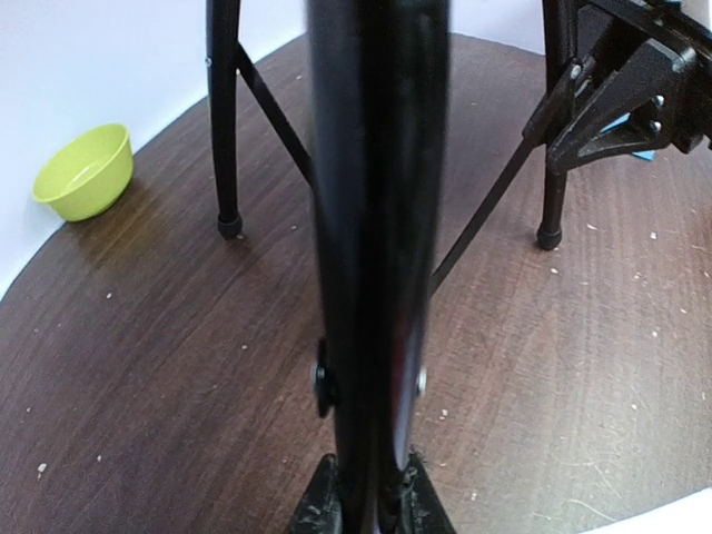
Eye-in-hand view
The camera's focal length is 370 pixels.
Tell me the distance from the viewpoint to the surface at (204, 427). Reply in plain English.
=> The distance between the lens and the surface at (204, 427) is 18.8 cm.
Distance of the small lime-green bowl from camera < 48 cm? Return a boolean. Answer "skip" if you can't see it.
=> true
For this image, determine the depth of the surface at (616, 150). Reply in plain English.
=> In camera coordinates, the surface at (616, 150) has a depth of 15.0 cm.
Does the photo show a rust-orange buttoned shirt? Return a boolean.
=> false
